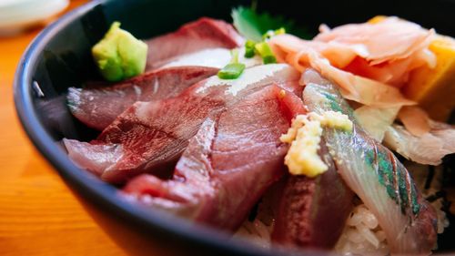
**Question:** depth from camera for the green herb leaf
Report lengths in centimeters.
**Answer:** 30.8 centimeters

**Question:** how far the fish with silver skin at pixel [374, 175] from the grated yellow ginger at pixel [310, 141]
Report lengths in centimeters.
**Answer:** 2.2 centimeters

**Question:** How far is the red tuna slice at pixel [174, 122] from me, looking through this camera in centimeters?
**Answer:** 22.0 centimeters

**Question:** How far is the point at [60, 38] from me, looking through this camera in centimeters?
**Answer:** 24.1 centimeters

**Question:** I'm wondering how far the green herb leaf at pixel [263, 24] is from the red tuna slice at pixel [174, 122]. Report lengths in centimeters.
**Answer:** 10.3 centimeters

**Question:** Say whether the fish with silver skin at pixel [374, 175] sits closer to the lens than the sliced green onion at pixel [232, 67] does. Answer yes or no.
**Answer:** Yes

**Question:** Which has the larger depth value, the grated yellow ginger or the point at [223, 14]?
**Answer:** The point at [223, 14]

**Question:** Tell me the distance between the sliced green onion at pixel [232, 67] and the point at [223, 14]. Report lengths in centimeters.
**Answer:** 7.7 centimeters

